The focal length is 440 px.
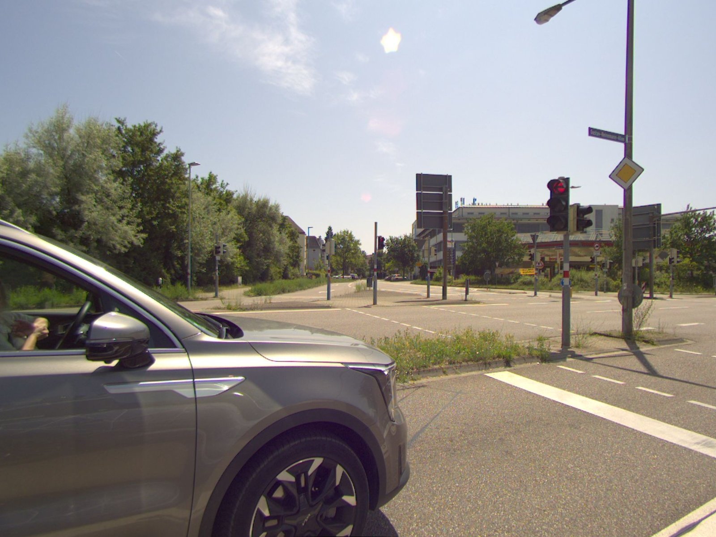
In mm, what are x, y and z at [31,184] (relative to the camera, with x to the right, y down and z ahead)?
(-14892, -3681, 19702)

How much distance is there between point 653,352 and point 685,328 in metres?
4.90

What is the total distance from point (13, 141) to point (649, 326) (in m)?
26.4

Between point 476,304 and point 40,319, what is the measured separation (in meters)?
17.8

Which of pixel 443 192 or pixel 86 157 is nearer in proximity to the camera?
pixel 86 157

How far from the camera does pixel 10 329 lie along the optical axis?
241 cm

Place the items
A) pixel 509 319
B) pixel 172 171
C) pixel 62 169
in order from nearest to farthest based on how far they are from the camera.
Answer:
1. pixel 509 319
2. pixel 62 169
3. pixel 172 171

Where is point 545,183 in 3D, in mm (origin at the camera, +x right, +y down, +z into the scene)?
(4092, -1796, 9768)

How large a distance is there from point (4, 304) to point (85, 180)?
2227cm

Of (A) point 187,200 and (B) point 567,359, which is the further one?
(A) point 187,200

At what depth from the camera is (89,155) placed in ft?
69.3

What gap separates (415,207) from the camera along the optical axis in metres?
24.5

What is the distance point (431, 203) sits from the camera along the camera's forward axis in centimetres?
2480

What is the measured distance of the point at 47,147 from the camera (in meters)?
21.1

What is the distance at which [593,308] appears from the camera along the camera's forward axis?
1862 cm

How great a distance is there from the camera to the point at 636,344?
31.5ft

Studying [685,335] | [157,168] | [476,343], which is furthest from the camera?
[157,168]

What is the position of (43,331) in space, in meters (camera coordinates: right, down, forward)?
(-2.05, 0.40, 2.82)

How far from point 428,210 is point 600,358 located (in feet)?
56.9

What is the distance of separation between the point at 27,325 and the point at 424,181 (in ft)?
76.8

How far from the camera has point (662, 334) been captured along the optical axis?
10.5 m

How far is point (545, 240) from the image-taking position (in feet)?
194

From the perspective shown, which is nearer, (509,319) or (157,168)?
(509,319)
